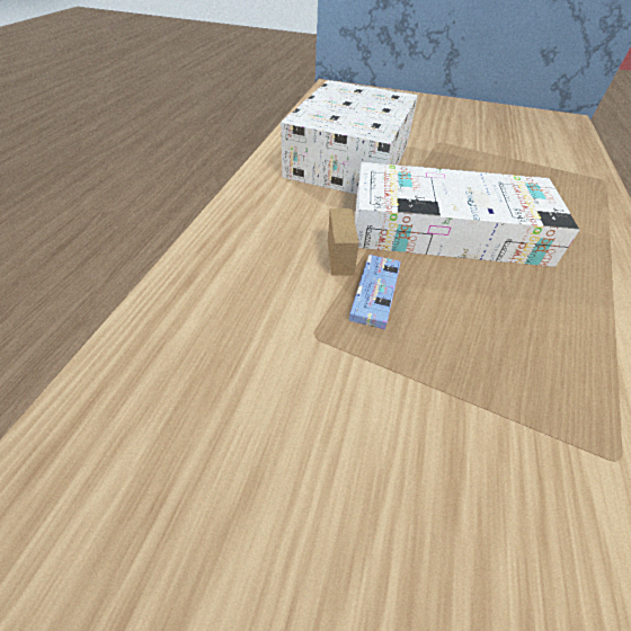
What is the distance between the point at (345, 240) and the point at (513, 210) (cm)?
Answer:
about 19.6 cm
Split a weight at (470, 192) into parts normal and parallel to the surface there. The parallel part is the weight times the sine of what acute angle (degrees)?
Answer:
about 0°
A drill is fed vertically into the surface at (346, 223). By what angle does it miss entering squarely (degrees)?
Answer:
about 0°
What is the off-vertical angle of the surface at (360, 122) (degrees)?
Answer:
about 90°
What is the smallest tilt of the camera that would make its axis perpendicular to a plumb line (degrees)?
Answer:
about 48°
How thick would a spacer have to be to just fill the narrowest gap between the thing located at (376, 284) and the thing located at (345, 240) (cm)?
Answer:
about 1.0 cm
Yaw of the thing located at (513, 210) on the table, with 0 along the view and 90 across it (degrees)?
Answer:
about 86°
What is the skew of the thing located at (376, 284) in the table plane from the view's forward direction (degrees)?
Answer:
about 14°
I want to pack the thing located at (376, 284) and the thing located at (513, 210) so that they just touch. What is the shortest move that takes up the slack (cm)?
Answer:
about 2.4 cm
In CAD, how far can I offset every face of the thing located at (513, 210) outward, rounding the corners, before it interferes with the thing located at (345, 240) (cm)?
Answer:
about 0.5 cm
